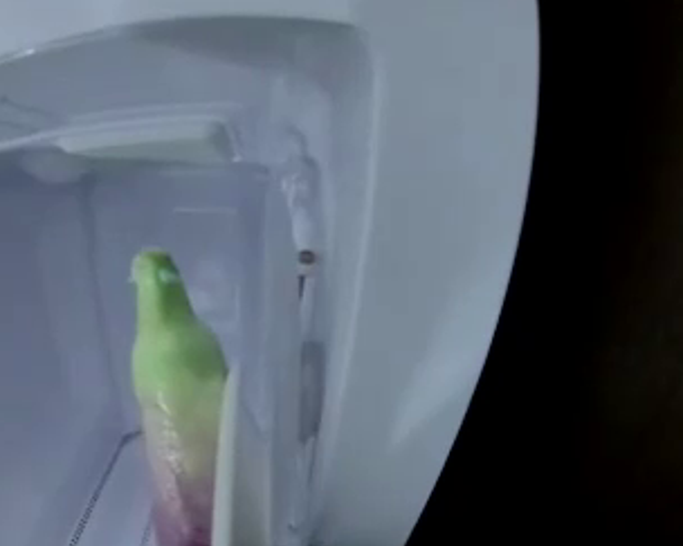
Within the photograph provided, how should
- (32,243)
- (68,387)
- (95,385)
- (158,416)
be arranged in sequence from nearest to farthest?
(158,416) < (32,243) < (68,387) < (95,385)

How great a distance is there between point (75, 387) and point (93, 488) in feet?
0.323

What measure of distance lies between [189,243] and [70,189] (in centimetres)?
11.4

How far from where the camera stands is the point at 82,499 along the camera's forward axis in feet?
0.610

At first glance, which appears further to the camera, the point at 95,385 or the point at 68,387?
the point at 95,385

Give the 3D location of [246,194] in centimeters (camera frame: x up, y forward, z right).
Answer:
(7.3, 30.5, -8.2)

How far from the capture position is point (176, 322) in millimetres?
94

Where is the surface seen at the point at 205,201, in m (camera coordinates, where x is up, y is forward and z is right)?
(0.069, 0.295, -0.117)

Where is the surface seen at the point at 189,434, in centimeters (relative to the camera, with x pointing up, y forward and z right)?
(-4.8, 8.8, -4.5)

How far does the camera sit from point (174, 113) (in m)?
0.100

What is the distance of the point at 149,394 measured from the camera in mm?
86

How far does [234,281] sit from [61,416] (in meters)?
0.202

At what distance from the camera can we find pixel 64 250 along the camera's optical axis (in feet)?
0.738

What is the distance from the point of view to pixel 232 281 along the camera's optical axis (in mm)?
321

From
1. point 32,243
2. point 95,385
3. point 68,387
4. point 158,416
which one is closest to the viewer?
point 158,416

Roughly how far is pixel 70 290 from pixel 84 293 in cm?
1.7

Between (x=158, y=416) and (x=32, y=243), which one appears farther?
(x=32, y=243)

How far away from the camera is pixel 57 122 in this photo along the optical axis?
0.085 m

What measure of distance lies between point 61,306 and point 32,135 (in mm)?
196

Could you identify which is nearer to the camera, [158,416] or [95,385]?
[158,416]

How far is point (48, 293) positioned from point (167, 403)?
0.688 ft

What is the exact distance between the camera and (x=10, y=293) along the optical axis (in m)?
0.156

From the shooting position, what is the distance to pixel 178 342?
9.3 cm
